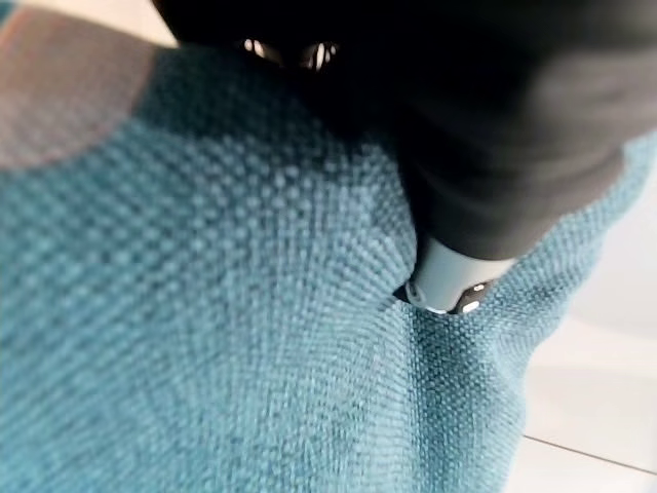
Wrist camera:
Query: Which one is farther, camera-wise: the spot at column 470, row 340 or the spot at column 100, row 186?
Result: the spot at column 470, row 340
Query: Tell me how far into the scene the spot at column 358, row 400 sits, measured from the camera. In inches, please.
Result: ~3.5 inches
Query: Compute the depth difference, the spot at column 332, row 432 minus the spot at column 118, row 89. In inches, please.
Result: ~1.4 inches
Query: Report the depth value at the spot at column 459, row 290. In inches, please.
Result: ~3.1 inches
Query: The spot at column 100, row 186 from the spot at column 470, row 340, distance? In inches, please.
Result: ~3.8 inches
